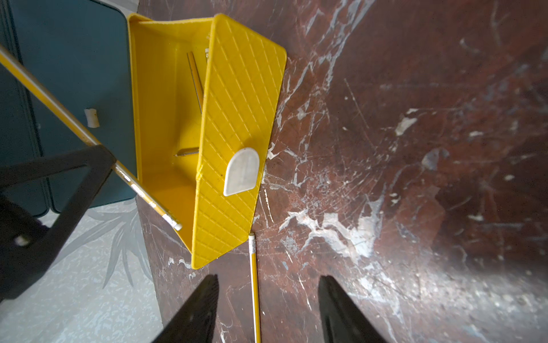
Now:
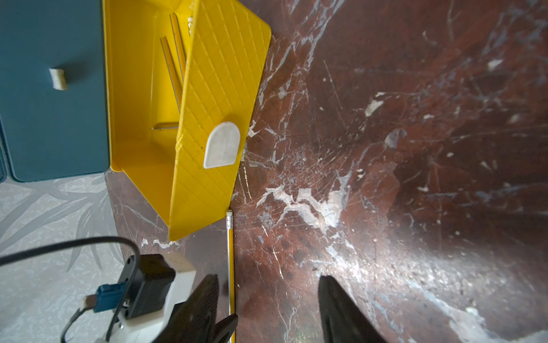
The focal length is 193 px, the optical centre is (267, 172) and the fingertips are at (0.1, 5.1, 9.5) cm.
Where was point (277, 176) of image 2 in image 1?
[300, 199]
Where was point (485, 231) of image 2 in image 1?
out of view
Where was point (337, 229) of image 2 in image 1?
[370, 260]
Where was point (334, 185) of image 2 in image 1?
[364, 211]
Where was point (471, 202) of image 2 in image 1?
[544, 235]
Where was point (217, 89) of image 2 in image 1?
[235, 117]
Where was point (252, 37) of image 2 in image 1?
[267, 62]
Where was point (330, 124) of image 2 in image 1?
[356, 145]
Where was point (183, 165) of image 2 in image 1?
[204, 195]
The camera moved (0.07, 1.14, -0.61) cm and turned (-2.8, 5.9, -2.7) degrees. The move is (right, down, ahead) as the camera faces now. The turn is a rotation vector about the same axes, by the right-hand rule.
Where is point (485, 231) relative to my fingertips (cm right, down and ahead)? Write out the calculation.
Same point in image 1: out of view, so can't triangulate
Depth by eye ≈ 9.9 cm
Right of the camera ≈ 11.2 cm
Down from the camera ≈ 2.8 cm
From the fingertips = (right, down, depth) - fingertips = (11.2, 2.8, 9.9) - (0.1, 5.1, 9.5) = (11.1, -2.3, 0.4) cm
Between the fingers? no
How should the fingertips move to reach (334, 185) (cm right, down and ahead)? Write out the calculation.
Same point in image 1: (364, 211)
Lens distortion: small, but non-square pixels can throw off triangulation
Depth by eye ≈ 14.5 cm
Right of the camera = (x - centre x) × depth / focal length = (334 - 267) × 14.5 / 193 = 5.0 cm
Down from the camera = (y - centre y) × depth / focal length = (185 - 172) × 14.5 / 193 = 1.0 cm
From the fingertips = (right, down, depth) - fingertips = (5.0, 1.0, 14.5) - (0.1, 5.1, 9.5) = (4.9, -4.1, 5.0) cm
Between the fingers? no
